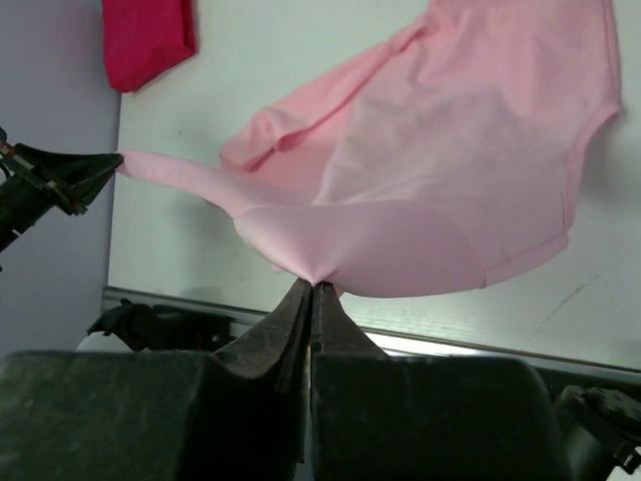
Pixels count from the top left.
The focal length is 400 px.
Q: Next: the surface at 271,346 or the surface at 281,140, which is closer to the camera?
a: the surface at 271,346 b: the surface at 281,140
A: a: the surface at 271,346
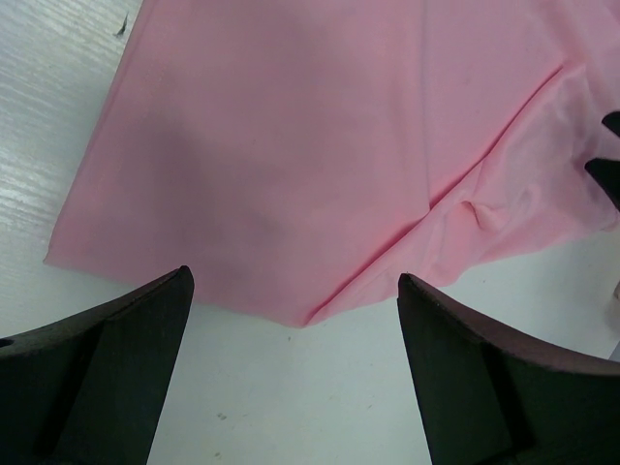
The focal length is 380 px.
Q: Next: the surface at 520,354 or the surface at 330,293, which is closer to the camera?
a: the surface at 330,293 b: the surface at 520,354
A: b: the surface at 520,354
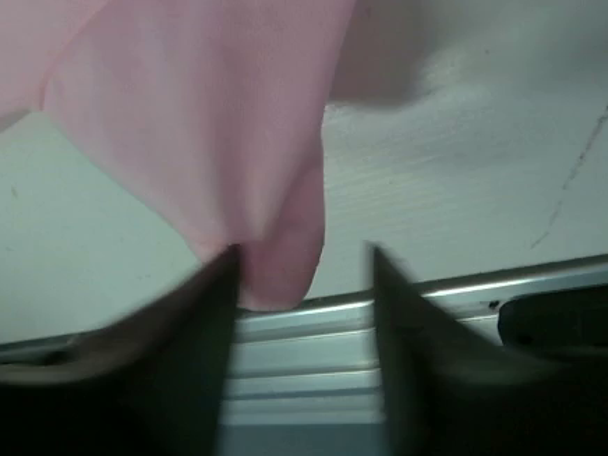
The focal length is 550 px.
Q: Next: the surface at 321,82 or the surface at 444,318, which is closer to the camera?
a: the surface at 444,318 b: the surface at 321,82
A: a: the surface at 444,318
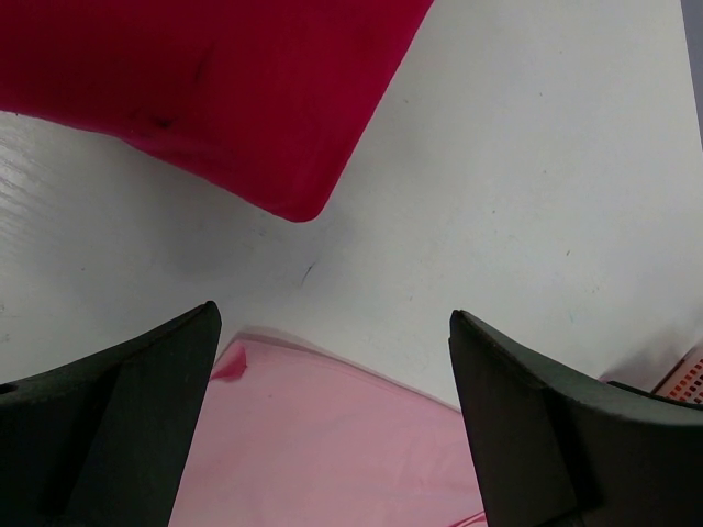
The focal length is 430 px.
Q: Next: the surface at 554,373 or the surface at 342,390, which is closer to the camera?
a: the surface at 554,373 b: the surface at 342,390
A: a: the surface at 554,373
